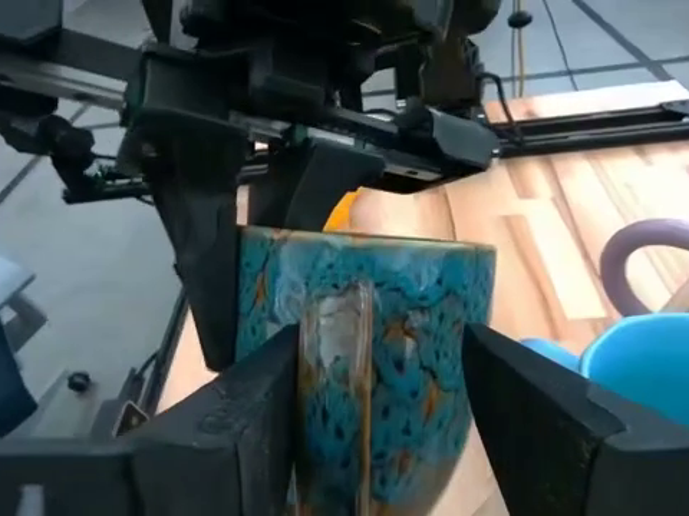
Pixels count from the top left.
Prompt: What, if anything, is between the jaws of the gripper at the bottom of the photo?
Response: A speckled teal and brown mug is between the jaws, and its handle faces the camera.

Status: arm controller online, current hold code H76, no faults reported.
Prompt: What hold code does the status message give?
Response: H76

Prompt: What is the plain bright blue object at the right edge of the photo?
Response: It looks like a blue cup or similar open container, only partly in view.

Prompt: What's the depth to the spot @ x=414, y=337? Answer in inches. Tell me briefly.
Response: The spot @ x=414, y=337 appears at a camera distance of 4.1 inches.

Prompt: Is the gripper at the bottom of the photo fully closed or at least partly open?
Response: Partly open

